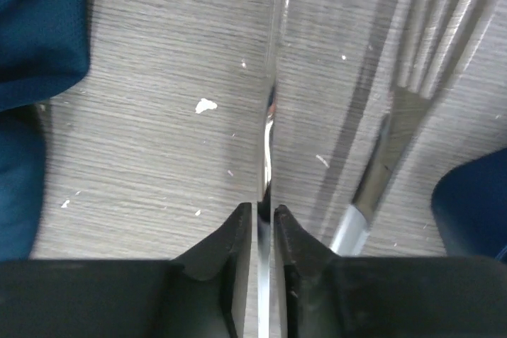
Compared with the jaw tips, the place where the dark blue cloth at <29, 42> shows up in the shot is higher.
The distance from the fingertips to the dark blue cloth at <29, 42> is 12.4 cm.
